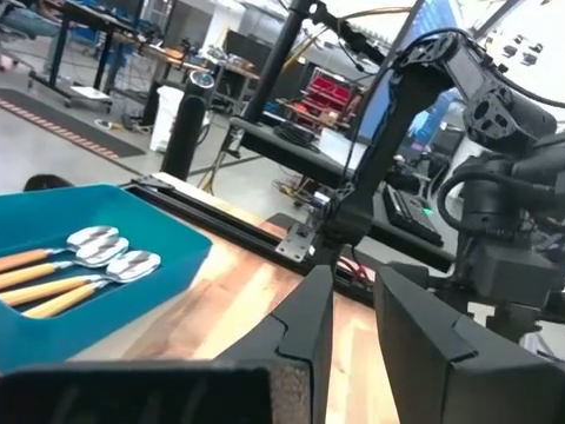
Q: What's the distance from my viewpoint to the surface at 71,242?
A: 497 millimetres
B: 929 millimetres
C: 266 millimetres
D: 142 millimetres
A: A
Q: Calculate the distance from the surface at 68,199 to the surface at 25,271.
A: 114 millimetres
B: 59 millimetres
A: A
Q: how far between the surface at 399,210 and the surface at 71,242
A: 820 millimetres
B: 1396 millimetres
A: A
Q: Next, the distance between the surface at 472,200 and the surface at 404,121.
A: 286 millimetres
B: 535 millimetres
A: A
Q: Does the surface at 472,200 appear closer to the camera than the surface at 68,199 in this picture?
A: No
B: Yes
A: B
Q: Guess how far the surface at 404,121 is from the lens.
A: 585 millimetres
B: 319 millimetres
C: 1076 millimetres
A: A
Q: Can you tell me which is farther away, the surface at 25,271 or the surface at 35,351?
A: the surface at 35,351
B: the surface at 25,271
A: B
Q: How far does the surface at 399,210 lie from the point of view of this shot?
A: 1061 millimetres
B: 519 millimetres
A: A
